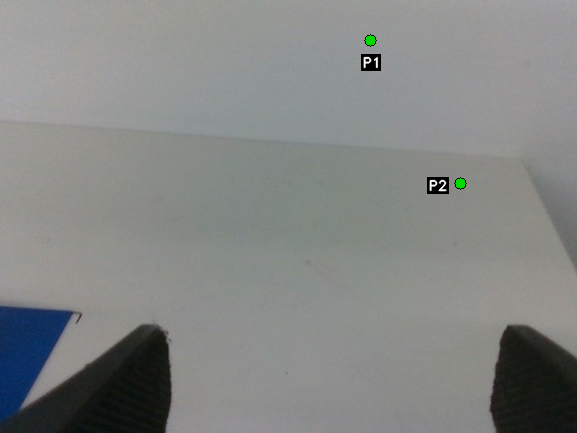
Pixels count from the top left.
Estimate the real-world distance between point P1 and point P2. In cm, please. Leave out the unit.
18.0
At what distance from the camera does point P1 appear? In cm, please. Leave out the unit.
57.2
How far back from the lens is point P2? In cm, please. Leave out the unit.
58.3
